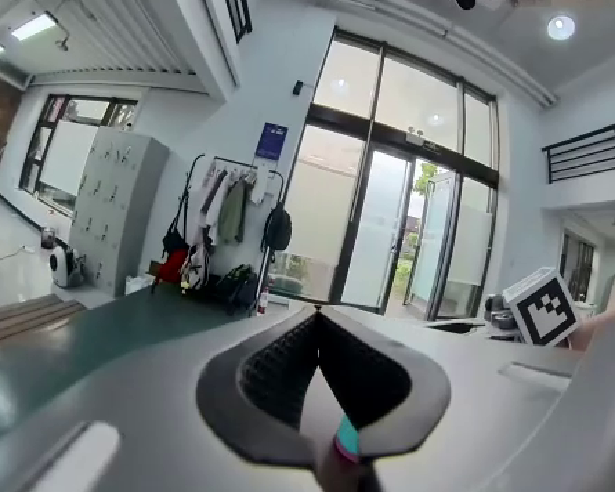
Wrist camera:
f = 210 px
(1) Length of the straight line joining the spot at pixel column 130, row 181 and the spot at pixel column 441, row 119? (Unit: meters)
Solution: 4.375 m
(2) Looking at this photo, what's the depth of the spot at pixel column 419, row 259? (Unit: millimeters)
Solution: 3353 mm
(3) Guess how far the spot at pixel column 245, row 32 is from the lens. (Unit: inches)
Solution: 76.9 in
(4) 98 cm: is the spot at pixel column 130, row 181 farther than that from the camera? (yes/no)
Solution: Yes
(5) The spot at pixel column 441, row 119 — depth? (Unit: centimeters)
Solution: 261.7 cm
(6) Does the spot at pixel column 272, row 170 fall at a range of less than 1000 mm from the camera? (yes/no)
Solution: No
